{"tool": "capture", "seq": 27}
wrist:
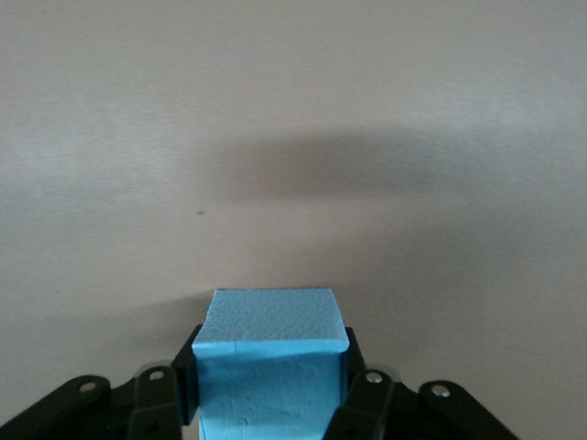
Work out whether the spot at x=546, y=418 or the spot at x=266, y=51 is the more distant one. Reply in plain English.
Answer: It's the spot at x=546, y=418.
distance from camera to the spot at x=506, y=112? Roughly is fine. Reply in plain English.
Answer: 7 inches.
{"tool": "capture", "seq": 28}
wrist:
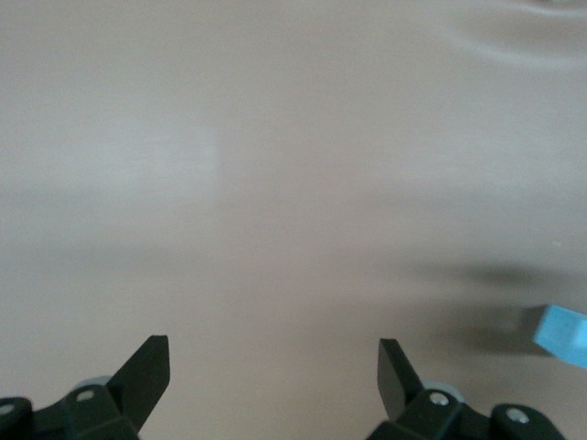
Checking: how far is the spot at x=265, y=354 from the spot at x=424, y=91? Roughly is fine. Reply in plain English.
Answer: I'd say 17 inches.
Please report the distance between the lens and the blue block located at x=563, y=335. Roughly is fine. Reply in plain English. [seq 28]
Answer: Close to 18 inches.
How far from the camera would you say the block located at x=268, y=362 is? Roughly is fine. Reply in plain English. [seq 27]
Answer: Its depth is about 5 inches.
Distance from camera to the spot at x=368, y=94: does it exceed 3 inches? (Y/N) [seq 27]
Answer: Y
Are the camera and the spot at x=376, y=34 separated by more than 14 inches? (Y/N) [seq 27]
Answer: N
